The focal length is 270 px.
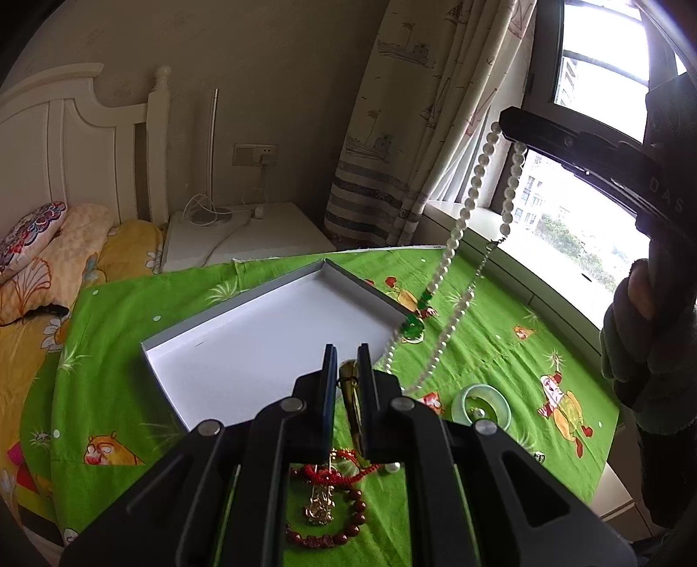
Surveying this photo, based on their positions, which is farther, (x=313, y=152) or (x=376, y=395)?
(x=313, y=152)

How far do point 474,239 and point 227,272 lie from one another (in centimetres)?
55.4

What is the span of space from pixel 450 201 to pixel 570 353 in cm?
59.9

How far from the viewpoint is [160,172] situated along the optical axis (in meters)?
0.698

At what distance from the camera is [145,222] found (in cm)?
73.1

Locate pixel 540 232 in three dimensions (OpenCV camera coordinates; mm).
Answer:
(723, -205, 803)

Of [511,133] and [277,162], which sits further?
[277,162]

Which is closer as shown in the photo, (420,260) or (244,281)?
(244,281)

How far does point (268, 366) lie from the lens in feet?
0.872

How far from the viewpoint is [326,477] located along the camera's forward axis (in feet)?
0.564

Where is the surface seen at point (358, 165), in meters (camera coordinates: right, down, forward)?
(0.036, -0.391, 0.802)

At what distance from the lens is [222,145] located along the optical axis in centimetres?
80.2

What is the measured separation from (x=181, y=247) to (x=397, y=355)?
666mm

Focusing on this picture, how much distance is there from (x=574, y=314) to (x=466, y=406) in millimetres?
358

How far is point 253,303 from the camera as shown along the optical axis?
0.323 meters

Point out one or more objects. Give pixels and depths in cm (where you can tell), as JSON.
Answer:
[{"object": "dark red bead bracelet", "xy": [348, 530]}, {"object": "gold metal bangle", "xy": [350, 401]}, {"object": "bright green cartoon-print cloth", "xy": [130, 349], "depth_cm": 22.7}, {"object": "shallow white rectangular cardboard tray", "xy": [270, 344], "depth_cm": 29.0}, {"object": "pale green jade bangle", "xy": [481, 403]}, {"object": "grey-green glove", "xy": [644, 349]}]

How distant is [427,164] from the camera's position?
620 mm

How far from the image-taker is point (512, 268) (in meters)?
0.525
